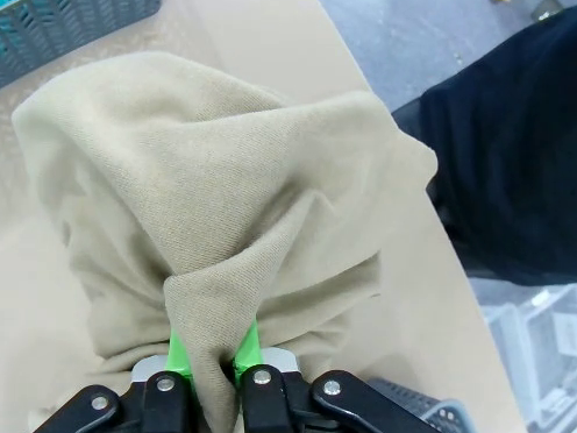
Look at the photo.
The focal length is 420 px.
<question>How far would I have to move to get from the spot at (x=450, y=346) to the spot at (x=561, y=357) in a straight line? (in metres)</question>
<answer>Straight line: 1.535 m.</answer>
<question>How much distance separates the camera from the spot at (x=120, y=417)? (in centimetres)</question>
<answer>8.8 cm, roughly.</answer>
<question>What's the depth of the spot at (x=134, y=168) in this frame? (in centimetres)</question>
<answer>Estimated at 10.3 cm.</answer>
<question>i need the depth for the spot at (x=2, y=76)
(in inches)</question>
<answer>I'd estimate 12.9 in.</answer>
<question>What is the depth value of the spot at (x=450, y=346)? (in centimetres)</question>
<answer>Estimated at 43.5 cm.</answer>
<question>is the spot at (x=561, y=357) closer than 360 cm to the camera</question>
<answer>yes</answer>
